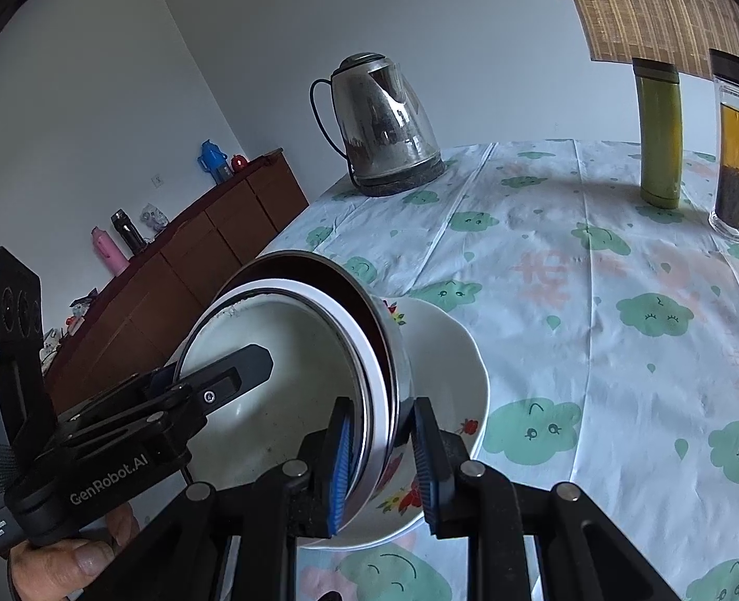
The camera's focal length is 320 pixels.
Would you say the flowered bowl at (442, 362) or the point at (579, 174) is farther from the camera?
A. the flowered bowl at (442, 362)
B. the point at (579, 174)
B. the point at (579, 174)
Would you say the point at (203, 158) or the point at (355, 157) is farther from the camera?
A. the point at (203, 158)
B. the point at (355, 157)
A. the point at (203, 158)
Would you say the point at (480, 447) or the point at (367, 393) is farther from the camera?
A. the point at (480, 447)
B. the point at (367, 393)
A. the point at (480, 447)
Would you say the point at (495, 138) or the point at (337, 100) is farther from the camera?
A. the point at (337, 100)
B. the point at (495, 138)
B. the point at (495, 138)
What's the 3D distance the flowered bowl at (442, 362) to the point at (579, 174)?
A. 26.0 inches
B. 15.5 inches
B. 15.5 inches
Find the real distance, not the image one, between the point at (367, 393) and the point at (337, 100).
A. 5.5 inches
B. 10.7 inches
C. 20.8 inches
D. 40.4 inches
C. 20.8 inches
